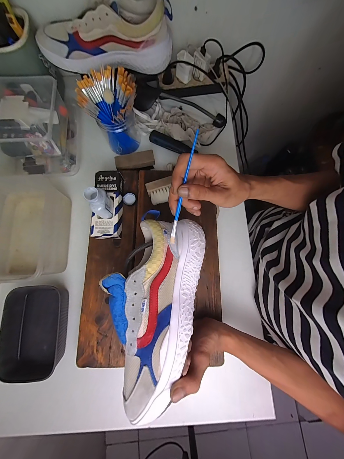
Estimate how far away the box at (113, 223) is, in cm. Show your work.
Endpoints: (109, 170), (104, 239)
Physical size: about 14.8 cm
Size in the image = sqrt((109 - 104)^2 + (239 - 170)^2) = 69 px
Focal length: about 170 px
Depth = focal length * physical size / size in the image = 170 * 14.8 / 69 = 36.5 cm
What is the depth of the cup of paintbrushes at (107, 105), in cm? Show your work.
Endpoints: (118, 66), (118, 155)
Physical size: about 20.7 cm
Size in the image = 155 - 66 = 89 px
Depth = focal length * physical size / size in the image = 170 * 20.7 / 89 = 39.5 cm
